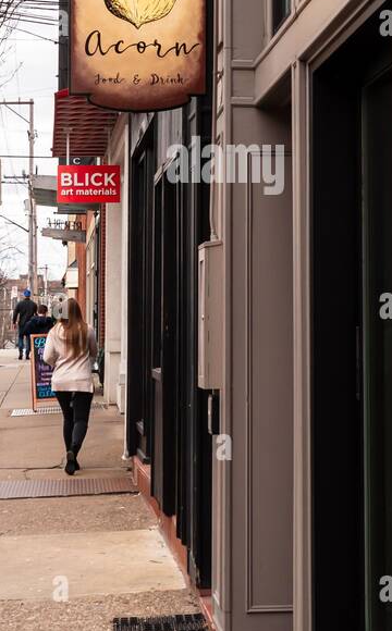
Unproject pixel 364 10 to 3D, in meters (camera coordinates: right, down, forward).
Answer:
(0.56, -1.02, 4.07)

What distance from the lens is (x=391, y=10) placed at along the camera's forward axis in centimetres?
397

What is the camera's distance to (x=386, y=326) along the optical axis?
4558 millimetres

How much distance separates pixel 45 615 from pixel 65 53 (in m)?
9.02

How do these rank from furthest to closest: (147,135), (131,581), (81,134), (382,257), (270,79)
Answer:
(81,134) → (147,135) → (131,581) → (270,79) → (382,257)

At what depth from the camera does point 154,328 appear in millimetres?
10097

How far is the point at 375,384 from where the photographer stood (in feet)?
15.3

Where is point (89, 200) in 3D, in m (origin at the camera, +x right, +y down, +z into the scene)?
(-1.43, -1.55, 16.69)

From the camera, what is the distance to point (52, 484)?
444 inches

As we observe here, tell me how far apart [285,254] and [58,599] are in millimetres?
2573

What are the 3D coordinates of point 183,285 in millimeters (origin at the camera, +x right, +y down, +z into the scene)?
(-75, -184, 7560)

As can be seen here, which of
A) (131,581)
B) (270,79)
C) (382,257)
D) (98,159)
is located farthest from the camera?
(98,159)

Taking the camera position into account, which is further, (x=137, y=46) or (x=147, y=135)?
(x=147, y=135)

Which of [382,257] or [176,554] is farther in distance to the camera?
[176,554]

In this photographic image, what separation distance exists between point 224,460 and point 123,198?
34.5 ft

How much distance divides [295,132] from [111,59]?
1.88m

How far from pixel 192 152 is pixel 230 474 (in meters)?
2.09

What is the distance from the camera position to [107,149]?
2060 cm

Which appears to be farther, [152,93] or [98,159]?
[98,159]

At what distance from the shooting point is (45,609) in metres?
6.88

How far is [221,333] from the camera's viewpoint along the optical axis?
5.76 metres

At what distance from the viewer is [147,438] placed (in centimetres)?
1091

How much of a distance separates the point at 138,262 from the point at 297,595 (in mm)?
7717
